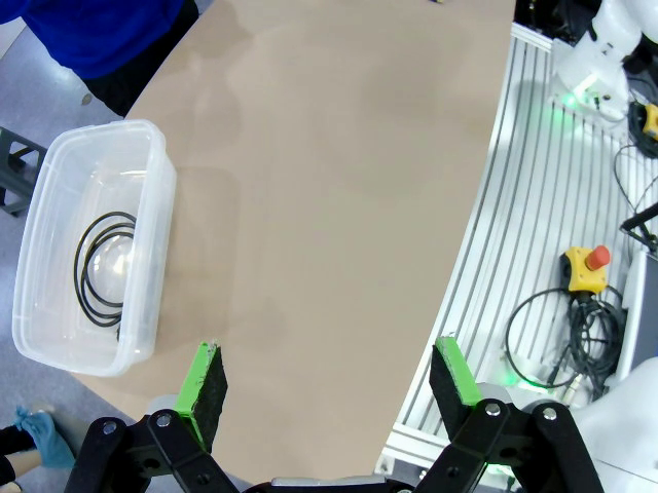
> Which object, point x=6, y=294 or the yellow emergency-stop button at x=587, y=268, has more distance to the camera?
Point x=6, y=294 is the farther one.
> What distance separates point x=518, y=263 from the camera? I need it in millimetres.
634 mm.
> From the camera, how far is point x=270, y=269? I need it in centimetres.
49.9 cm.
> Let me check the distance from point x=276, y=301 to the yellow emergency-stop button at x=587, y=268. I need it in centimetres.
Looks like 54.8 cm.
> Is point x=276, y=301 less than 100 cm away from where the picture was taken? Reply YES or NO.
YES.
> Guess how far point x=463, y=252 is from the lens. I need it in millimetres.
Close to 639 mm.
